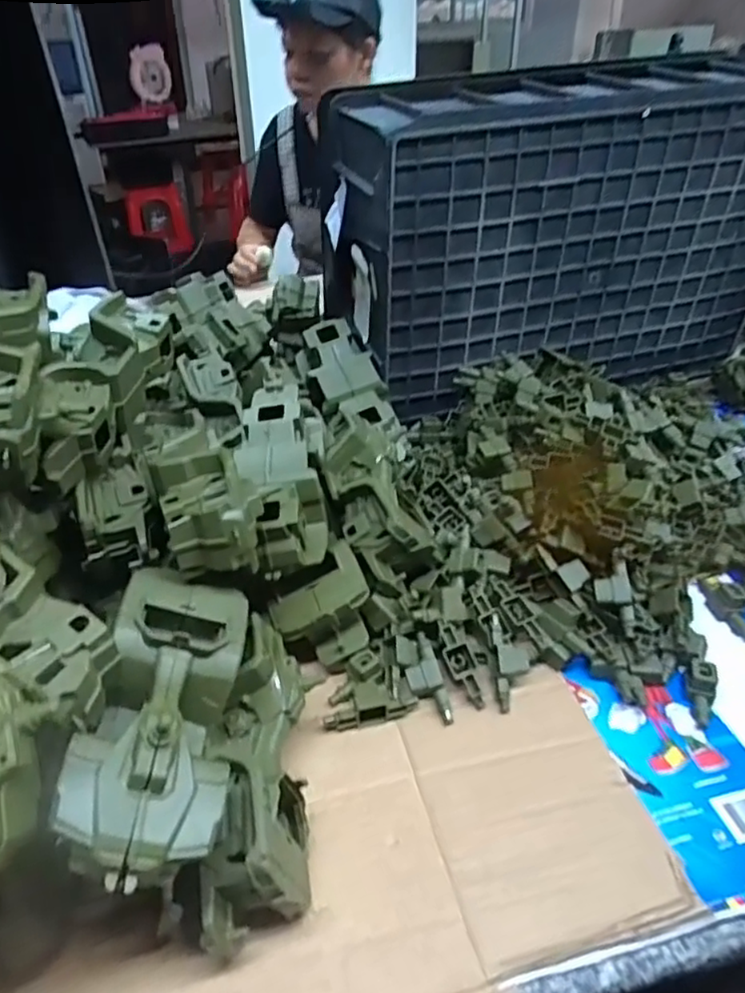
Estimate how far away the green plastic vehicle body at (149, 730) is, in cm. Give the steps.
Endpoints: (202, 586), (114, 889)
True size ≈ 17.5 cm
Apparent size = √((202 - 114)² + (889 - 586)²) = 316 px
Focal length ≈ 640 px
Distance from the camera = focal length × true size / apparent size = 640 × 17.5 / 316 = 35.4 cm
